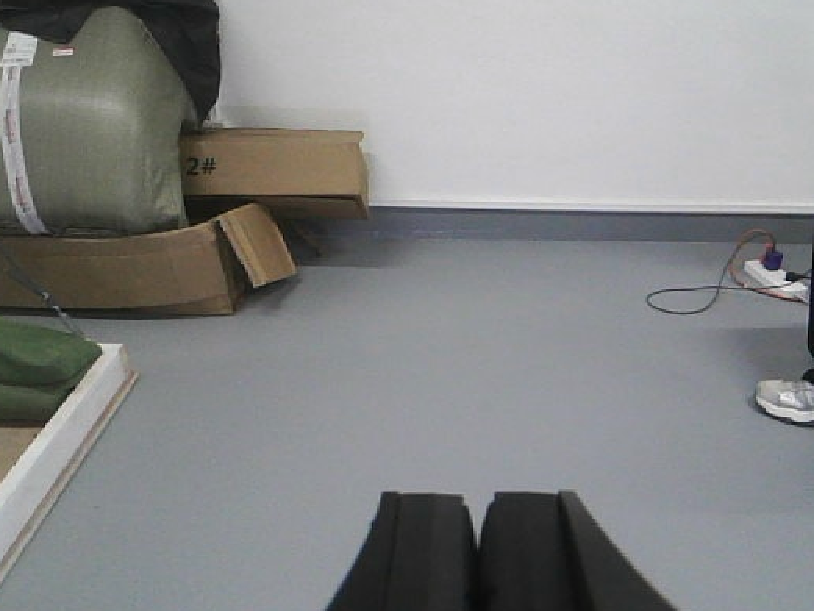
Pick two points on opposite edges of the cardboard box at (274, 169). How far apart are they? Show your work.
Actual span: about 25.1 cm
Edges: (273, 213), (275, 130)
Span in pixels = sqrt((275 - 273)^2 + (213 - 130)^2) = 83 px
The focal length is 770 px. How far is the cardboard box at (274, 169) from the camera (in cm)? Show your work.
Depth = focal length * actual span / span in pixels = 770 * 25.1 / 83 = 232.9 cm
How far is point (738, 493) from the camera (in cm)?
152.3
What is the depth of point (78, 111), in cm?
186.9
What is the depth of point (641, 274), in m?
2.39
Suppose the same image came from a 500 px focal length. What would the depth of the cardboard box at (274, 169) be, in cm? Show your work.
Depth = focal length * actual span / span in pixels = 500 * 25.1 / 83 = 151.2 cm
